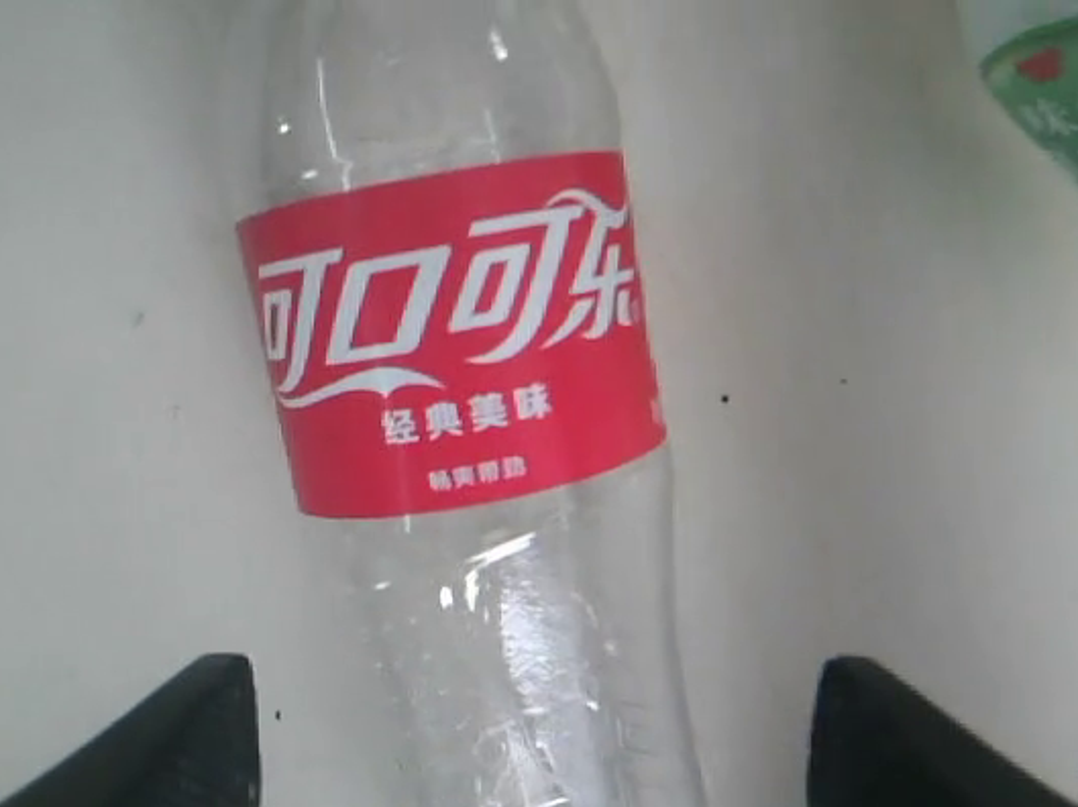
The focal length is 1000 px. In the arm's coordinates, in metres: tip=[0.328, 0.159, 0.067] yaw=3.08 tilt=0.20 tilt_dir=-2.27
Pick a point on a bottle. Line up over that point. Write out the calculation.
Bottle: pixel (439, 245)
Where the gripper would land: (488, 545)
Gap right in the image ≈ -0.011 m
Gap up in the image ≈ 0.056 m
Image right, in the arm's axes = (cos(yaw), sin(yaw)) = (cos(3.08), sin(3.08)) = (-0.998, 0.062)
Image up, in the arm's axes = (-sin(yaw), cos(yaw)) = (-0.062, -0.998)
Move = gap right * image right + gap up * image up = -0.011 * (-0.998, 0.062) + 0.056 * (-0.062, -0.998) = (0.008, -0.057) m
Goal = tip + move = (0.328, 0.159) + (0.008, -0.057) = (0.336, 0.102) m
Length of the move = sqrt(0.008^2 + (-0.057)^2) = 0.058 m
Lined up to begin with (within 0.02 m)? 0.058 >= 0.02, so no
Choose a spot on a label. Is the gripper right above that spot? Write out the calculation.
Label: pixel (451, 316)
Where the gripper would land: (488, 545)
Gap right in the image ≈ -0.010 m
Gap up in the image ≈ 0.046 m
Image right, in the arm's axes = (cos(yaw), sin(yaw)) = (cos(3.08), sin(3.08)) = (-0.998, 0.062)
Image up, in the arm's axes = (-sin(yaw), cos(yaw)) = (-0.062, -0.998)
Move = gap right * image right + gap up * image up = -0.010 * (-0.998, 0.062) + 0.046 * (-0.062, -0.998) = (0.007, -0.047) m
Goal = tip + move = (0.328, 0.159) + (0.007, -0.047) = (0.335, 0.112) m
Length of the move = sqrt(0.007^2 + (-0.047)^2) = 0.048 m
Lined up (within 0.02 m)? 0.048 >= 0.02, so no
